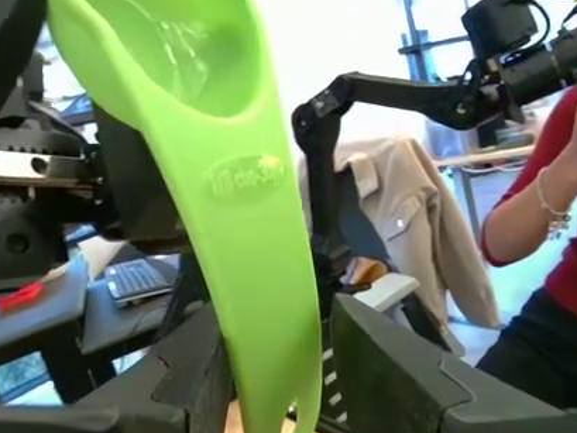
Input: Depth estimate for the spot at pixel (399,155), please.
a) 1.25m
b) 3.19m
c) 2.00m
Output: a
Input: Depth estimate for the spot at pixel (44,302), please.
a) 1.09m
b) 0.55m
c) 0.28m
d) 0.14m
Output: a
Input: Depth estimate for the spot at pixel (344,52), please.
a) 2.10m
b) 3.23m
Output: b
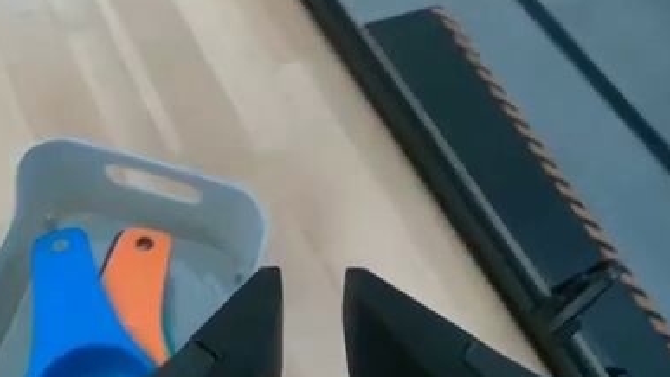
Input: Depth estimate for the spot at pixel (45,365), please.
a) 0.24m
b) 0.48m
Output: a
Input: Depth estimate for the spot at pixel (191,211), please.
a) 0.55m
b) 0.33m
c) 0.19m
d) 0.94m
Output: b
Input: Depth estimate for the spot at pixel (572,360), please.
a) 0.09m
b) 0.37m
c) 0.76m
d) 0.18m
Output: b
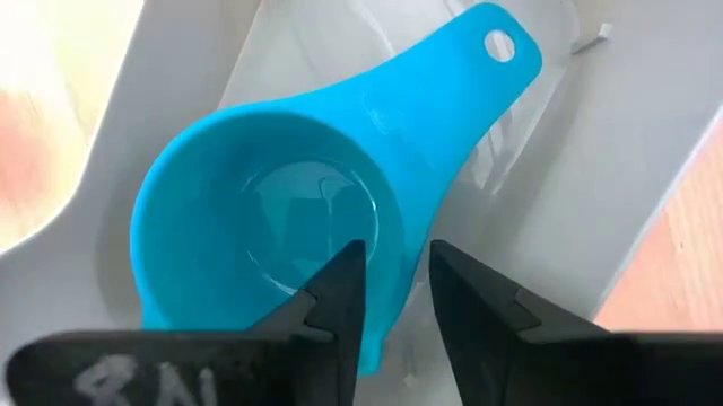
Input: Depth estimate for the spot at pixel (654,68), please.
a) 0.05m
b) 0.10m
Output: b
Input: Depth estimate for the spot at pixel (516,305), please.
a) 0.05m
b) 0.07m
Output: b
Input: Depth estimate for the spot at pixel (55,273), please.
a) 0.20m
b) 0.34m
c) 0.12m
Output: c
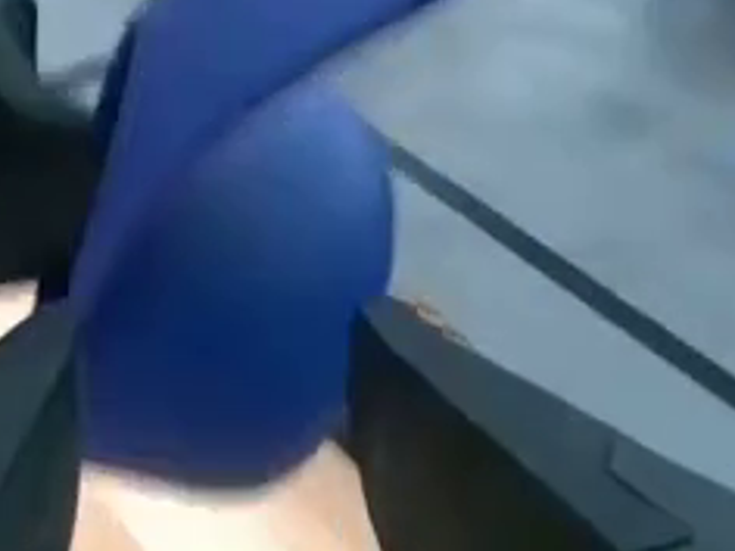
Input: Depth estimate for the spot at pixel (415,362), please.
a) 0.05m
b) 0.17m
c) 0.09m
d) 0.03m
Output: c
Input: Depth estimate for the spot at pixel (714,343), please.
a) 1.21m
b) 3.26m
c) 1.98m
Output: c
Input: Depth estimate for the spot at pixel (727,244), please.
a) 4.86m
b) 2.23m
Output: b
